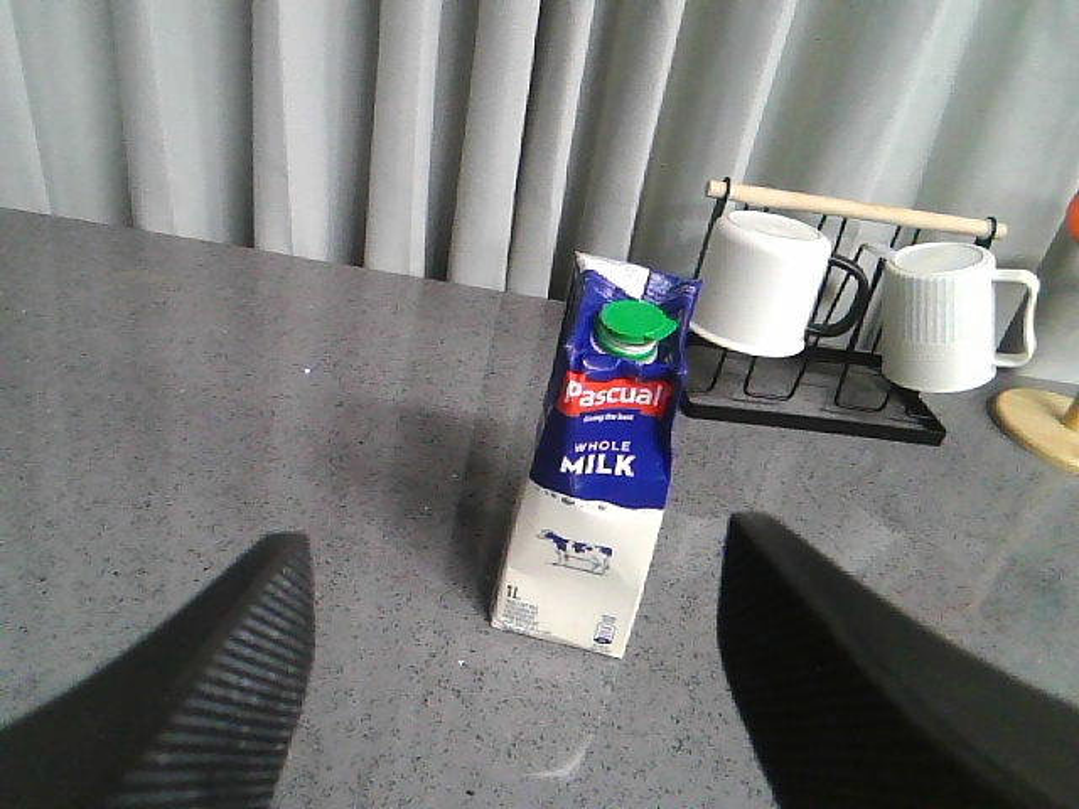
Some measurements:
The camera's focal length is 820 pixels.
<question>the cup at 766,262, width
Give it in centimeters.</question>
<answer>13.1 cm</answer>
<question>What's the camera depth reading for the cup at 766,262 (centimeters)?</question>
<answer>59.7 cm</answer>
